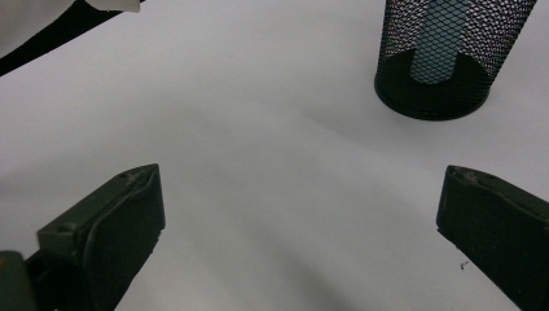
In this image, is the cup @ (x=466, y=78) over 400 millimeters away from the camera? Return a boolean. false
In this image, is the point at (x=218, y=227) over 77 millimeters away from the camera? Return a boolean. true
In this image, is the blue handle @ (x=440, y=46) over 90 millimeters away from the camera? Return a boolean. true
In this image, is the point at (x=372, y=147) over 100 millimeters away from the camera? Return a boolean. true
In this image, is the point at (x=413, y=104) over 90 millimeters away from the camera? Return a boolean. true
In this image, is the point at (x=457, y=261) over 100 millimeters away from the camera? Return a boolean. true
